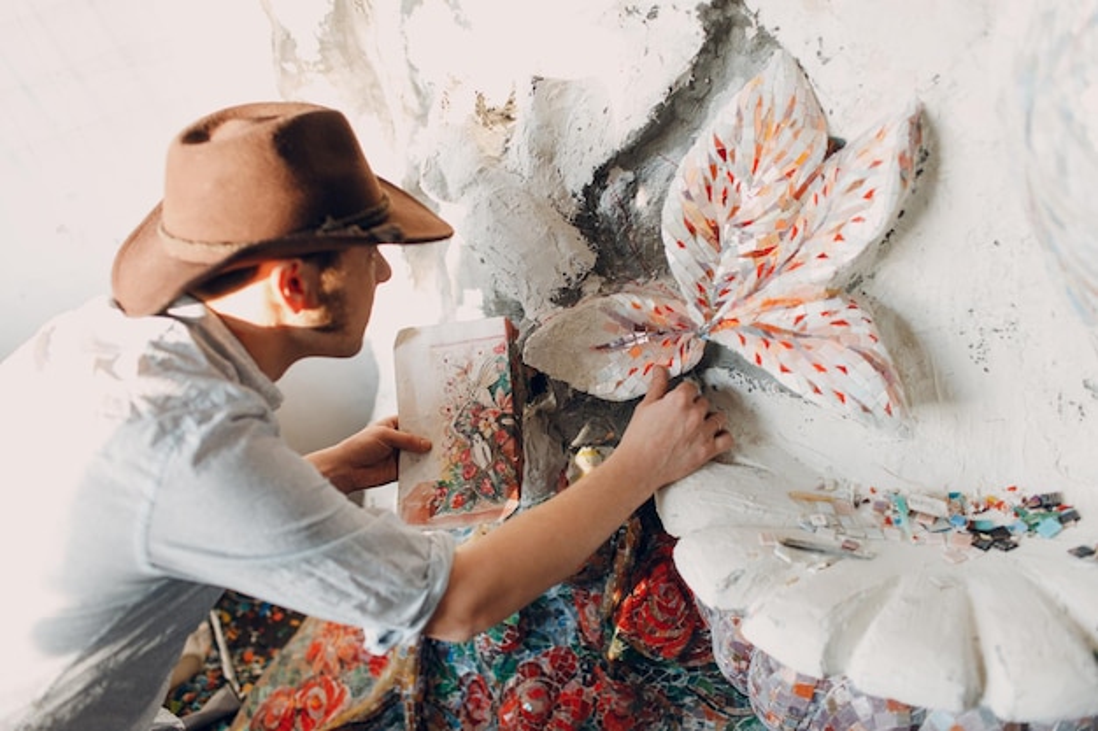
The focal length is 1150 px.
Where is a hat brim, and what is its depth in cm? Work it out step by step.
Location: (178, 276)
Endpoints: (111, 279), (448, 223)
Size in pixels = √((448 - 111)² + (279 - 223)²) = 342 px
True size ≈ 36.3 cm
Depth = focal length · true size / size in pixels = 1150 · 36.3 / 342 = 122.1 cm
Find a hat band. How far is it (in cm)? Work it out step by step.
Location: (328, 228)
Endpoints: (167, 251), (397, 227)
Size in pixels = √((397 - 167)² + (251 - 227)²) = 231 px
True size ≈ 23.7 cm
Depth = focal length · true size / size in pixels = 1150 · 23.7 / 231 = 118.0 cm
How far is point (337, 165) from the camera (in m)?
1.19
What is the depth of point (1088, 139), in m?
1.08
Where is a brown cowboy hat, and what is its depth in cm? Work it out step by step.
Location: (262, 200)
Endpoints: (121, 246), (370, 172)
Size in pixels = √((370 - 121)² + (246 - 172)²) = 260 px
True size ≈ 26.2 cm
Depth = focal length · true size / size in pixels = 1150 · 26.2 / 260 = 115.9 cm
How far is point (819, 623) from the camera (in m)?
1.14
